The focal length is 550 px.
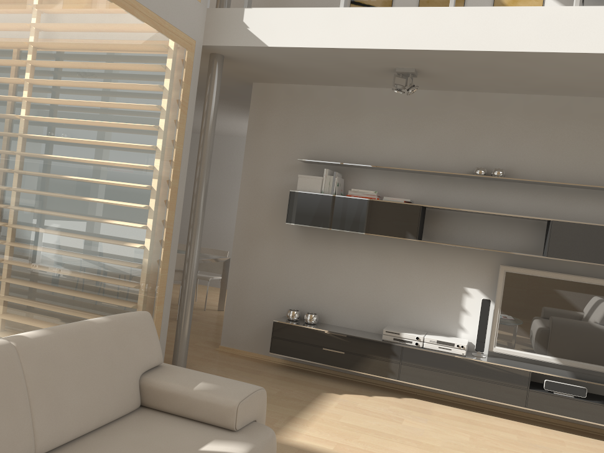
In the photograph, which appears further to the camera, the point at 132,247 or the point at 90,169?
the point at 132,247

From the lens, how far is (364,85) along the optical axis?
5.08 m

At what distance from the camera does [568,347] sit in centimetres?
443

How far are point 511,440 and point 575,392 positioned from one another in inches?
27.0

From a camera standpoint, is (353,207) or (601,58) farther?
(353,207)

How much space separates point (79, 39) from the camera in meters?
3.22

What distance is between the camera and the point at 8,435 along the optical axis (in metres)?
1.89

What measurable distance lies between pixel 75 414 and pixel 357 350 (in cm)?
296

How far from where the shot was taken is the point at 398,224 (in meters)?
4.70

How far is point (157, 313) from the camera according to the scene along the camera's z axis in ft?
14.2

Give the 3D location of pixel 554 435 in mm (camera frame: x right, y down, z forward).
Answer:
(1956, 1616, 4254)

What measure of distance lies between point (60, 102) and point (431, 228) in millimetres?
3158

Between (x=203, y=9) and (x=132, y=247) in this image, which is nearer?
(x=132, y=247)

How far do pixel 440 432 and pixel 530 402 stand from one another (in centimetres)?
86

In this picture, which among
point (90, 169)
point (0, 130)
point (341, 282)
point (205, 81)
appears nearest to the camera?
point (0, 130)

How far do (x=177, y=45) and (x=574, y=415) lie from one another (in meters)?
4.13

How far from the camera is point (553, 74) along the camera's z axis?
13.3ft

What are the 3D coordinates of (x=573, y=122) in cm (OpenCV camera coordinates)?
(224, -86, 455)

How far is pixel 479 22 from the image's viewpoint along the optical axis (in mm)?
3758

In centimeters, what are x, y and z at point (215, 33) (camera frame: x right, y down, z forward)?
(-69, -154, 442)

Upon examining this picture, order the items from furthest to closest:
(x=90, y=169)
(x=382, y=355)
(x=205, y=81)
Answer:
1. (x=205, y=81)
2. (x=382, y=355)
3. (x=90, y=169)

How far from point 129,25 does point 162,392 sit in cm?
237

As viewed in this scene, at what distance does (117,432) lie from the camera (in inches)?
91.3
